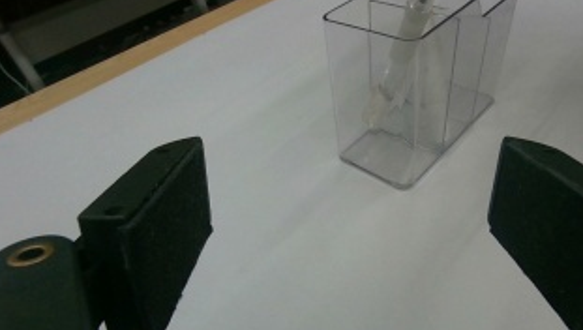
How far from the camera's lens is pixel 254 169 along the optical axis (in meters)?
0.297

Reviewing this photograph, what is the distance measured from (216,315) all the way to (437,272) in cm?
11.9

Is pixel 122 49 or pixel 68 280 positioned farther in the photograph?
pixel 122 49

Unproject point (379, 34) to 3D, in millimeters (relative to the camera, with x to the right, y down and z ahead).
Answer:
(44, -64, 200)

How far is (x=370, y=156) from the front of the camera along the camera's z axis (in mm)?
264

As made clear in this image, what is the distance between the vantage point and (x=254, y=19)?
50.7cm

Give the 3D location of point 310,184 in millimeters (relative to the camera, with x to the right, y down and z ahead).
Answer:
(13, 13, 276)

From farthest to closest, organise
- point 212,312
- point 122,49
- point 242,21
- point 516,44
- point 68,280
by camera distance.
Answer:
point 122,49 > point 242,21 > point 516,44 > point 212,312 > point 68,280

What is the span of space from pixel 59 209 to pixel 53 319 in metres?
0.274

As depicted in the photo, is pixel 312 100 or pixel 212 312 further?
pixel 312 100

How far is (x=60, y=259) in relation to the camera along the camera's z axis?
0.237ft

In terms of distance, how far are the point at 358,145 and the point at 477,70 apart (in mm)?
91

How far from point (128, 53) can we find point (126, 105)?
164 mm

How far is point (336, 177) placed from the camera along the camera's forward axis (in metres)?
0.277

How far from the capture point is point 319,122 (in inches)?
12.87

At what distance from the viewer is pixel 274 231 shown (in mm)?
250

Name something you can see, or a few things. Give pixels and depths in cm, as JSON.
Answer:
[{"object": "box", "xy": [413, 77], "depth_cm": 20.3}]

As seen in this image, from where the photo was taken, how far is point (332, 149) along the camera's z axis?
300 millimetres
